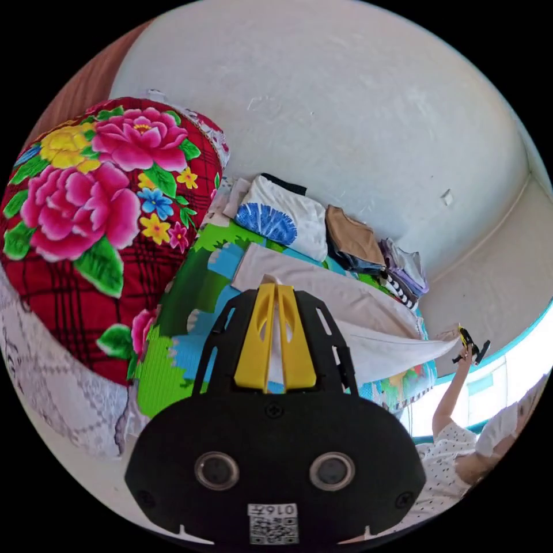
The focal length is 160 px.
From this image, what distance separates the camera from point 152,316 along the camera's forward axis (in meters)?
0.238

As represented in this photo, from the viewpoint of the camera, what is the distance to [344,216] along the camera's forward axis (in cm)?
80.9

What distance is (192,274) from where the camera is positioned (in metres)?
0.376

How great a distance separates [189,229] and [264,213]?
0.278 meters

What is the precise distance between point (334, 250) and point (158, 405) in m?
0.788

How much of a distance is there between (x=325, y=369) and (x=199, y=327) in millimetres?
322

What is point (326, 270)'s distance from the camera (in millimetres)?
631

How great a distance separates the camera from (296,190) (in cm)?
76.4

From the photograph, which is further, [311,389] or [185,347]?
[185,347]

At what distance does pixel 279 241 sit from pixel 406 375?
0.832m

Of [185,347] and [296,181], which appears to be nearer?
[185,347]

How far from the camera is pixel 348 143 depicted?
575mm

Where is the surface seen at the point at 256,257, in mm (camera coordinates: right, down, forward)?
(-68, -80, 514)

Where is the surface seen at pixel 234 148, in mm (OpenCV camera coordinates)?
(-209, -638, 610)

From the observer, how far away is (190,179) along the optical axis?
1.223 feet

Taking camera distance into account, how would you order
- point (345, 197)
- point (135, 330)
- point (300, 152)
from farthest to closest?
1. point (345, 197)
2. point (300, 152)
3. point (135, 330)

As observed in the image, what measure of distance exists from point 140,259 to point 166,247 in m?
0.074

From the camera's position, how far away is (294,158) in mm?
665

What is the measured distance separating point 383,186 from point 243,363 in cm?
109.7

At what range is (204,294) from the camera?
0.364 m

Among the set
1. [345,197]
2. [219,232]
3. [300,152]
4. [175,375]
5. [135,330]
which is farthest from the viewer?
[345,197]

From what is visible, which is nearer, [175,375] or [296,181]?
[175,375]

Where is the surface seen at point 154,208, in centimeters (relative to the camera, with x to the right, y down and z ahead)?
(-26.2, -15.7, 26.6)
